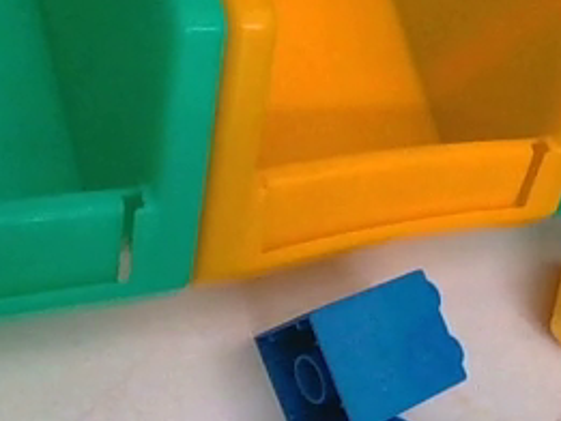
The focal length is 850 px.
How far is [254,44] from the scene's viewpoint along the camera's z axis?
166mm

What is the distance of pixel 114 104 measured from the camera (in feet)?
0.626

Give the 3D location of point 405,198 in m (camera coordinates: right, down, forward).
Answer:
(0.033, -0.003, 0.218)

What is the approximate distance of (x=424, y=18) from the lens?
0.911ft

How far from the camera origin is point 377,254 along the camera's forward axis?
25.8 centimetres

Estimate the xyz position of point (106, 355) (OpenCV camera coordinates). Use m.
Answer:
(-0.043, 0.036, 0.212)

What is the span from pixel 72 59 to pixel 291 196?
0.066 m

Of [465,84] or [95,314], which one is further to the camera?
[465,84]

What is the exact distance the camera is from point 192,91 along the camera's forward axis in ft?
0.544

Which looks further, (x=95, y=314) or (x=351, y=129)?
(x=351, y=129)

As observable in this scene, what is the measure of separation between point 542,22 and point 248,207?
0.108m

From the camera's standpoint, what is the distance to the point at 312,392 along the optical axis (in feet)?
0.716

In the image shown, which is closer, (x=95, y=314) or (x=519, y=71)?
(x=95, y=314)

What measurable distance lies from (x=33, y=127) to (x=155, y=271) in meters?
0.059

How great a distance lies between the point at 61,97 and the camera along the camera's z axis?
0.224m

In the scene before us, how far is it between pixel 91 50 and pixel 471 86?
0.123 m

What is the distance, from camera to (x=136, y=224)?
177mm

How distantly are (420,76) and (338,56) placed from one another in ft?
0.100

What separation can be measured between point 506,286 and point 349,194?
0.096 metres

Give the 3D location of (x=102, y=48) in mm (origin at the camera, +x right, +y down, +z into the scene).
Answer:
(-40, -37, 193)

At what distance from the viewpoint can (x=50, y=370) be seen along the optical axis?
0.205m
